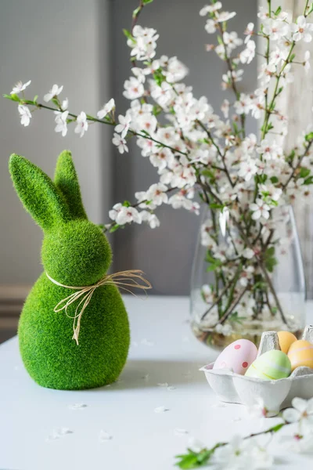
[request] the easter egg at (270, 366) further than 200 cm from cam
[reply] Nope.
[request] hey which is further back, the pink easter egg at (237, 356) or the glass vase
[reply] The glass vase.
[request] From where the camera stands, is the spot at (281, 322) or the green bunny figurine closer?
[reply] The green bunny figurine.
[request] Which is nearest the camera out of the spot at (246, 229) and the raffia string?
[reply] The raffia string.
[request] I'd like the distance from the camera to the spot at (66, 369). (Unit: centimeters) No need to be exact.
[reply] Roughly 111 cm.
